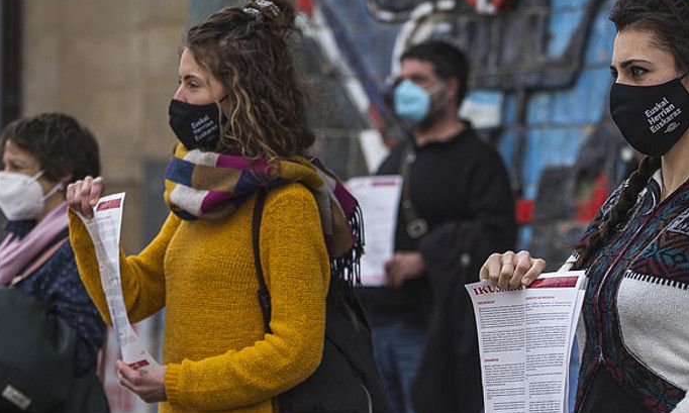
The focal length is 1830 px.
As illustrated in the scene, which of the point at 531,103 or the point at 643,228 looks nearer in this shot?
the point at 643,228

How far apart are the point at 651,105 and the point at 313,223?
1.05 m

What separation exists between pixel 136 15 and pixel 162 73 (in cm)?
56

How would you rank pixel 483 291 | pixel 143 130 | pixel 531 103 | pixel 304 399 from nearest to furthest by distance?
pixel 483 291, pixel 304 399, pixel 531 103, pixel 143 130

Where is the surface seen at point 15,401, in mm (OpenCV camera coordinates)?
(-860, 511, 4819)

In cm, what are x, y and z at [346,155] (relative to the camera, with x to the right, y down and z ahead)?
(1, -30, 1085)

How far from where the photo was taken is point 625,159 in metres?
9.16

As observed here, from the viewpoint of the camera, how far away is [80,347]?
501 centimetres

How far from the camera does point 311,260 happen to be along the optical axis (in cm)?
422

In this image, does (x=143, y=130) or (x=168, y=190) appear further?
(x=143, y=130)

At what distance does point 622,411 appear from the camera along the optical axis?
3.41 meters

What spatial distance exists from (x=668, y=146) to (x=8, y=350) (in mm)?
2072

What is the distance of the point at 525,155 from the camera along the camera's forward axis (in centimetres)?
982

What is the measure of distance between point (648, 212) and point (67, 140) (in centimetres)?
218

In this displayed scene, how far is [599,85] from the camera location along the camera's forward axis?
9.48 meters

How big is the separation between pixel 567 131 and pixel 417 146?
239 cm

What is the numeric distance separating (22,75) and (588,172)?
286 inches

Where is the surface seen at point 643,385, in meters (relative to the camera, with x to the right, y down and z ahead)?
(0.56, 0.33, 3.38)

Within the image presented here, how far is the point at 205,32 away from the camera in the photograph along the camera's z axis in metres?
4.33

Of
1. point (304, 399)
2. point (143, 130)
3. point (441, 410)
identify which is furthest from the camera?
point (143, 130)

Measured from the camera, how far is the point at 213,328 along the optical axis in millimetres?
4224

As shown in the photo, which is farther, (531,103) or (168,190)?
(531,103)

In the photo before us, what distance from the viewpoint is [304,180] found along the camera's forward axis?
4.30m
